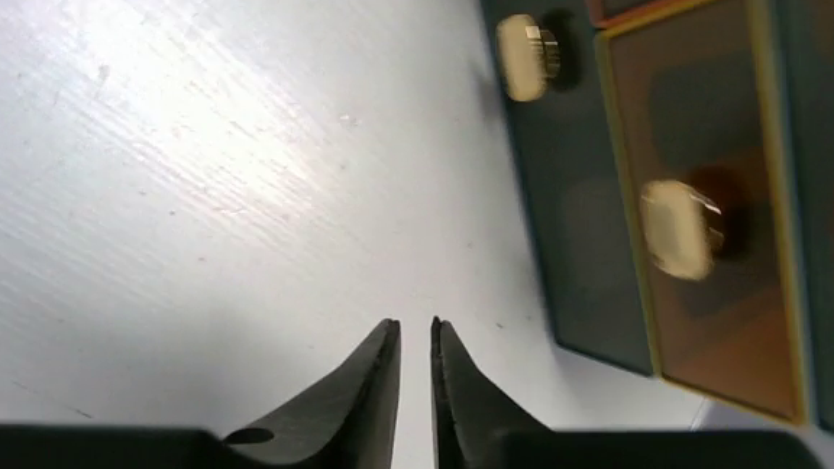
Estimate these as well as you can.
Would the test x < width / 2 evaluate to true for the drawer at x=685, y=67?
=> No.
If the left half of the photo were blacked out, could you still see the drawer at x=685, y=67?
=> Yes.
